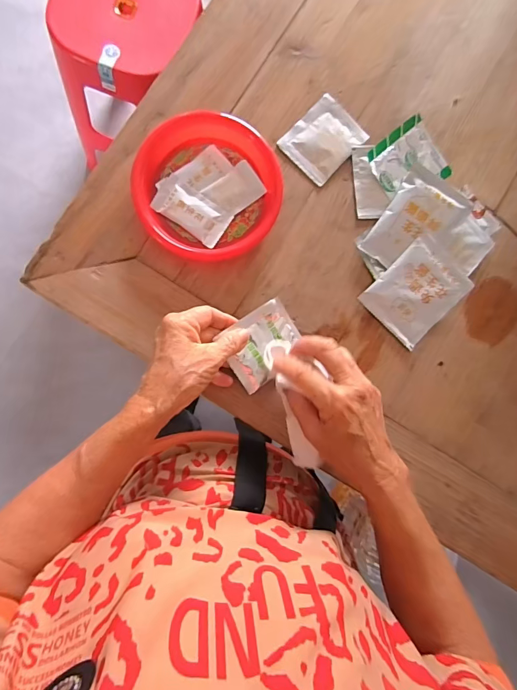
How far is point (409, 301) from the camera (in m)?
0.39
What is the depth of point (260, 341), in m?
0.37
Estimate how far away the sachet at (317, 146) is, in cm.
40.6
